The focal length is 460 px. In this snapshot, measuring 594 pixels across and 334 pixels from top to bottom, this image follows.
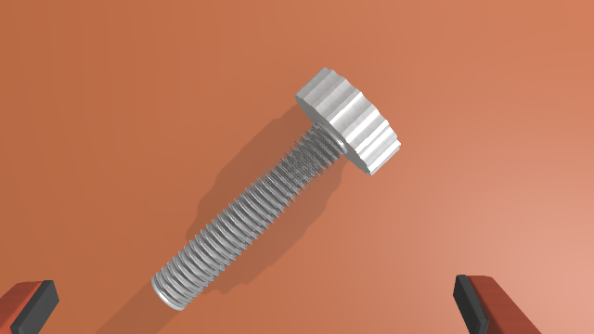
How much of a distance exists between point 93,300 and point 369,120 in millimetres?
122

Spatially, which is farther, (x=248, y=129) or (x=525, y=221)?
(x=525, y=221)

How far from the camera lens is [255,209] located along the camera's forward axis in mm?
153

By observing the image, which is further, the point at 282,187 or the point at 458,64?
the point at 458,64

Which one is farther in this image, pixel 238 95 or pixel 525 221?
pixel 525 221

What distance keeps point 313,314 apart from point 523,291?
9.6 cm

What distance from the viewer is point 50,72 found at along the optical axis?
0.519 feet

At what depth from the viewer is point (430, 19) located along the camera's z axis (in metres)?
0.179

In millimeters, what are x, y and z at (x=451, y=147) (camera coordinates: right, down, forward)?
(63, -8, 190)

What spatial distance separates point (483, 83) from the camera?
187mm

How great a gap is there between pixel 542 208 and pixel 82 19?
197mm

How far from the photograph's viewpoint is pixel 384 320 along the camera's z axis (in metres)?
0.198

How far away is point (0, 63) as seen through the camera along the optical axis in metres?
0.155

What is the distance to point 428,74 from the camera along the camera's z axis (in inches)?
7.19

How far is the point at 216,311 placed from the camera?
0.602 ft

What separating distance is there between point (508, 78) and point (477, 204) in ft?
0.175

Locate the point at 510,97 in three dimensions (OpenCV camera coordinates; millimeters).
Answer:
(88, -28, 191)
